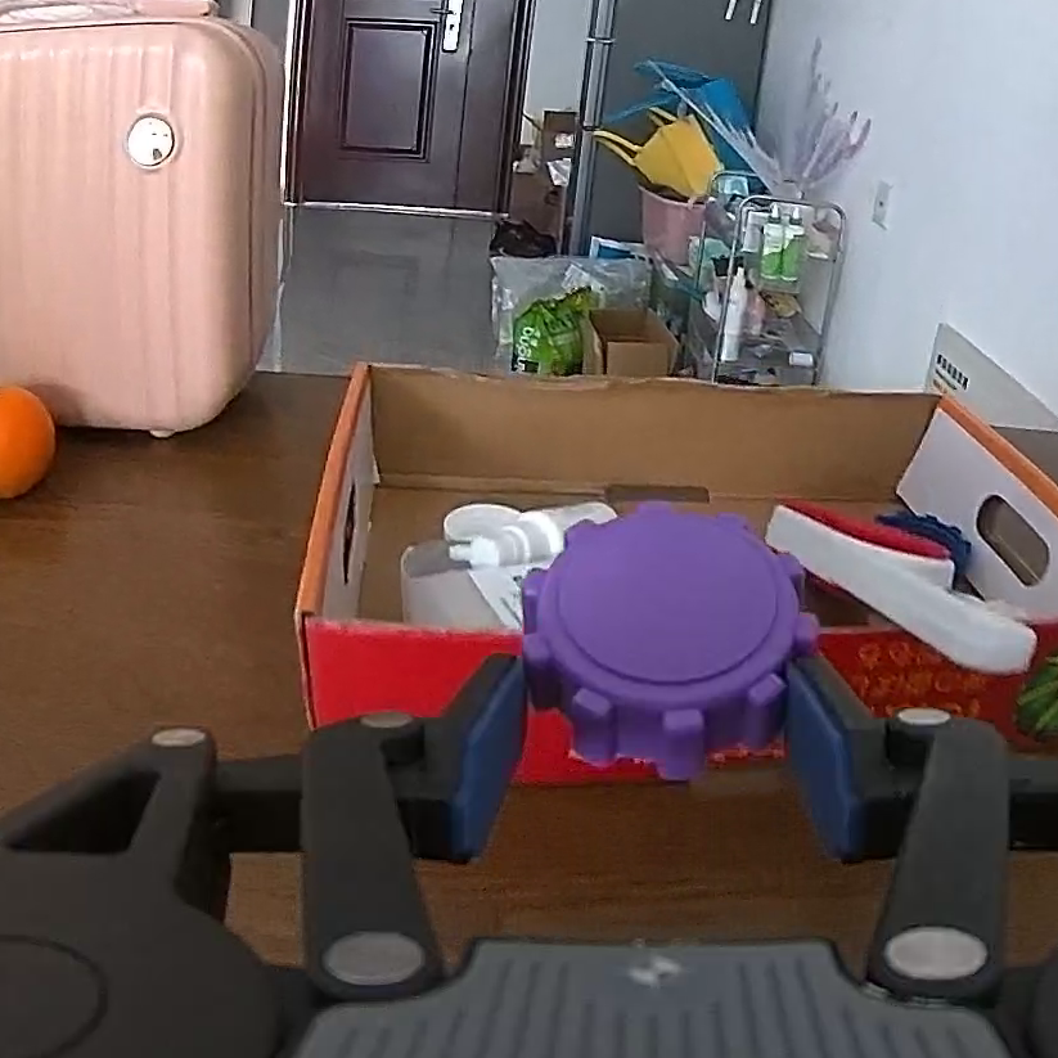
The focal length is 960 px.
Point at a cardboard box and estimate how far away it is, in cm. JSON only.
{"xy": [626, 343], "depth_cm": 237.3}
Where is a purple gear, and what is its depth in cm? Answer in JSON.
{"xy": [662, 627], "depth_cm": 15.7}
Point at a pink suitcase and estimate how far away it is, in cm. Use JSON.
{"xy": [98, 134], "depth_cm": 42.1}
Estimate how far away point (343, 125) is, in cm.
447.2
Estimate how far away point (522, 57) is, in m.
4.450
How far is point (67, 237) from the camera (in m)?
0.441
